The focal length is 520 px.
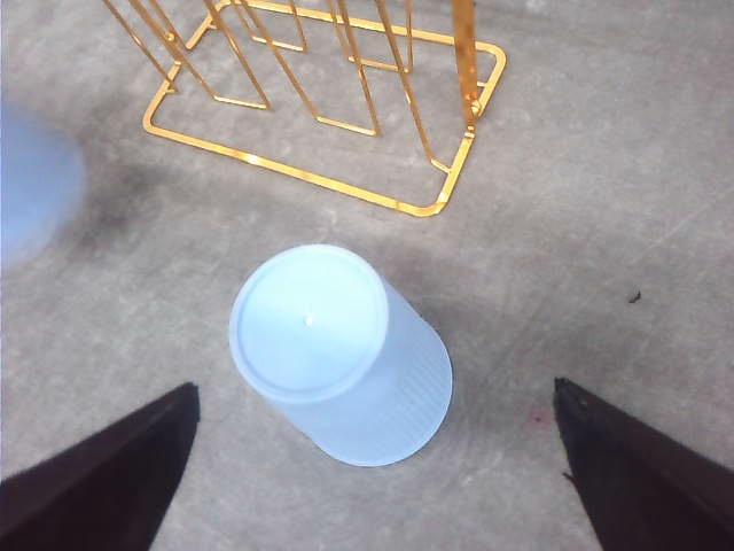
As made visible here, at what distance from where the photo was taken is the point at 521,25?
1.129 ft

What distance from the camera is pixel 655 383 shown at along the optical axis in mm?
247

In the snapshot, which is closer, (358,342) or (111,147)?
(358,342)

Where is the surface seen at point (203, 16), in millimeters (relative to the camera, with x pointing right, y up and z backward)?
(-136, 202, -408)

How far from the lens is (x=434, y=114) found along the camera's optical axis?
330 millimetres

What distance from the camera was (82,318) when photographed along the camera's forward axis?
0.322 metres

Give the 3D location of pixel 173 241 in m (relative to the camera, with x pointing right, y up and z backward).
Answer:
(-0.129, 0.021, -0.331)

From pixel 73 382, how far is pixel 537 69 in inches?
13.36

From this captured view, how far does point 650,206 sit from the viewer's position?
0.280 meters

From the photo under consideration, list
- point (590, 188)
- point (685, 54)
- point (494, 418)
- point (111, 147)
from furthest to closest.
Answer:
point (111, 147) → point (685, 54) → point (590, 188) → point (494, 418)

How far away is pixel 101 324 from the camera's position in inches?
12.50

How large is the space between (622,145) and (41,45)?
0.457 m

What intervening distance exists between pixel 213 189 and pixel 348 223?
0.097 meters

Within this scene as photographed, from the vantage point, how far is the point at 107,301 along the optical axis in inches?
12.73

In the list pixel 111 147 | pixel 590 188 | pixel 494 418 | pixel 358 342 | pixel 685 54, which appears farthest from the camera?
pixel 111 147

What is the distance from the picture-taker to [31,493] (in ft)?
0.249

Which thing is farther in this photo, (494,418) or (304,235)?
(304,235)

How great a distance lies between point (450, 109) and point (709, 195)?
153mm

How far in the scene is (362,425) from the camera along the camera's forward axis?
197mm

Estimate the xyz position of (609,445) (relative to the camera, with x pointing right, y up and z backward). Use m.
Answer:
(0.044, -0.032, -0.098)

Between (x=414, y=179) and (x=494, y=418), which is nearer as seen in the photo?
(x=494, y=418)

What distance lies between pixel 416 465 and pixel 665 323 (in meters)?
0.140

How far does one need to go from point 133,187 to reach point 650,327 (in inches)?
12.88
